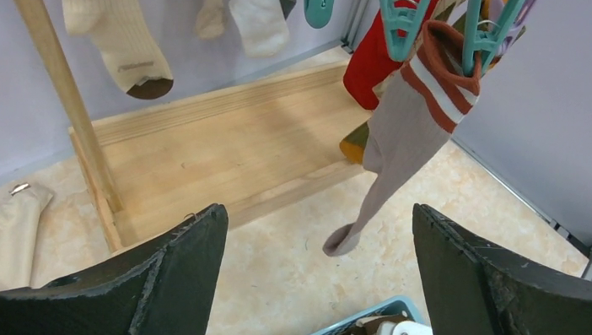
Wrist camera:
Camera distance of point (50, 111)? Use centimetres. -> 56.1
how far away is point (69, 203) from the camera in this shot
Use centimetres. -> 54.8
camera to point (477, 301) distance pls
Use centimetres. -> 8.4
